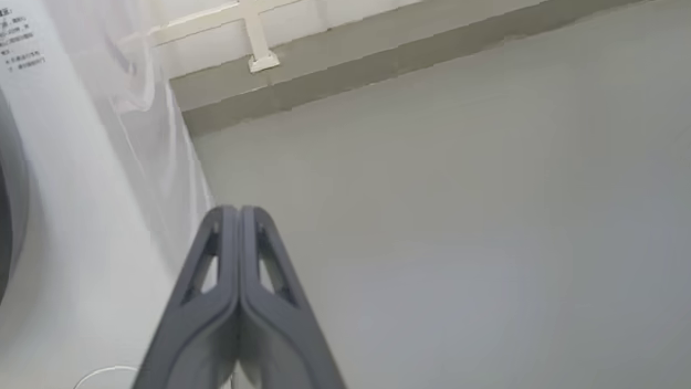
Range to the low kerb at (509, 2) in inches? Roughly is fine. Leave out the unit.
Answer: 49
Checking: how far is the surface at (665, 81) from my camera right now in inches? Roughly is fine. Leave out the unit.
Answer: 39
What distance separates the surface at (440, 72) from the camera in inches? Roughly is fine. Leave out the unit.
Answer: 47
